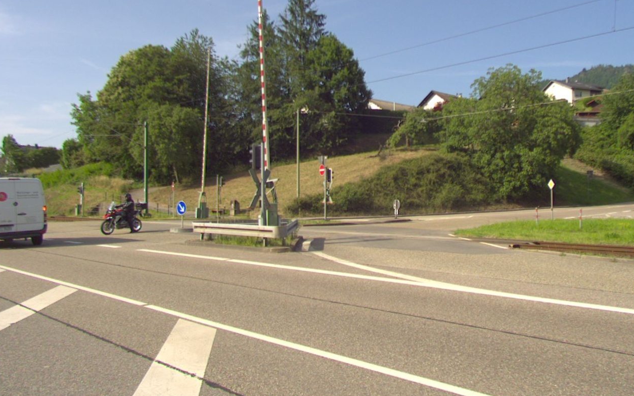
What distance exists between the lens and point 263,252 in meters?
13.4

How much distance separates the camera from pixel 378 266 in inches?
405

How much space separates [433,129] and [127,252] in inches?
1779

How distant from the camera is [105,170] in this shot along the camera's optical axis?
69661 mm

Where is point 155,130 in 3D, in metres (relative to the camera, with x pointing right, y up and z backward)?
(-16.33, 6.68, -52.54)

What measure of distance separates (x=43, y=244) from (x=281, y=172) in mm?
35833

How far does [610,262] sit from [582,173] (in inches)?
2491

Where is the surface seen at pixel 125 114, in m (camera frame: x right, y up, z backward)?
(-21.81, 9.31, -59.20)

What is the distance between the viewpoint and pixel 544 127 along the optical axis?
162ft

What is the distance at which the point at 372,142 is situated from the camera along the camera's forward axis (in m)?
63.2

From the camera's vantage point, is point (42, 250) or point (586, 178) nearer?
point (42, 250)

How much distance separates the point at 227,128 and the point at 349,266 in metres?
54.1

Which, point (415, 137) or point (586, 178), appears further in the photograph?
point (586, 178)

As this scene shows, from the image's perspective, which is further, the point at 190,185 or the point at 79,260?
the point at 190,185

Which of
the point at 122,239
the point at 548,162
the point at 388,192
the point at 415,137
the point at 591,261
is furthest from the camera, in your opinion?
the point at 415,137

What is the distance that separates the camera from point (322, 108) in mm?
58214

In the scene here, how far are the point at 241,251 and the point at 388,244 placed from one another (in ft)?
14.2

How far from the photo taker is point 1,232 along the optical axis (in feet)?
52.6

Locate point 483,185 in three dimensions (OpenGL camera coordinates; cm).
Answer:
(1673, 125, -4972)

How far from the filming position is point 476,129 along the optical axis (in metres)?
50.1

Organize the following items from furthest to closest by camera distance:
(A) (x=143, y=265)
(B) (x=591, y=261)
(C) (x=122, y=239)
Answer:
(C) (x=122, y=239) → (A) (x=143, y=265) → (B) (x=591, y=261)

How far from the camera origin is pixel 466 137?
2057 inches

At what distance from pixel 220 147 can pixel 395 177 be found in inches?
954
